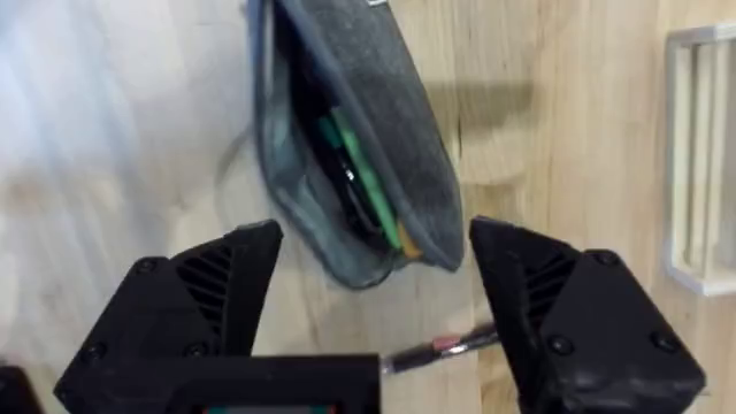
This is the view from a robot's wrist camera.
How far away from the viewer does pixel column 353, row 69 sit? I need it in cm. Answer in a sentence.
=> Along the camera's viewing axis, pixel column 353, row 69 is 20.1 cm out.
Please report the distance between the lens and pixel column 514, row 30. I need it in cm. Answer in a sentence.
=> The picture puts pixel column 514, row 30 at a depth of 28.1 cm.
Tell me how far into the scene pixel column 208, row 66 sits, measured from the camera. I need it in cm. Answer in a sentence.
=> The distance between the lens and pixel column 208, row 66 is 28.4 cm.
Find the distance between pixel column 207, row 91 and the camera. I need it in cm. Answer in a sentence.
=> Judging by eye, pixel column 207, row 91 is 28.9 cm from the camera.
